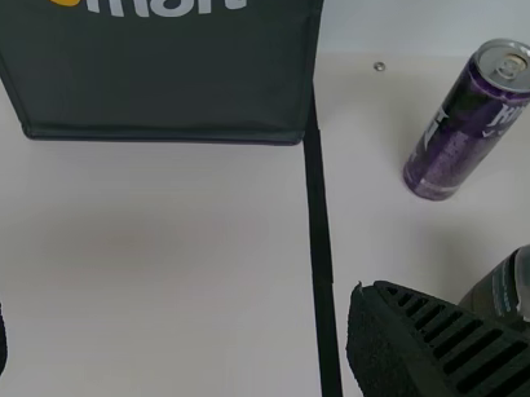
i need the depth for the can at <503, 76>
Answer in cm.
37.9 cm
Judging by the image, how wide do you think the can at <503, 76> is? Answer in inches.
2.2 in
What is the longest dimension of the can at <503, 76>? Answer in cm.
15.4 cm
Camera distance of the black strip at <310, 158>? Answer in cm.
52.7 cm
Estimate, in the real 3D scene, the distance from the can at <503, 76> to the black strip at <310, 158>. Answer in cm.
19.1 cm
